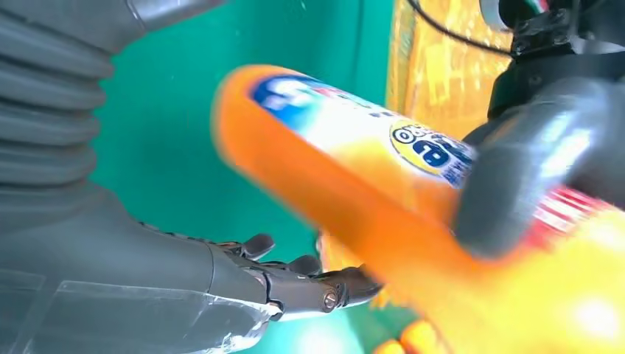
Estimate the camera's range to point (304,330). 0.565m
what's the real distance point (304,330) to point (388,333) 0.236m
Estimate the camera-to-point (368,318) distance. 0.648m
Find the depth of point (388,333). 0.698m
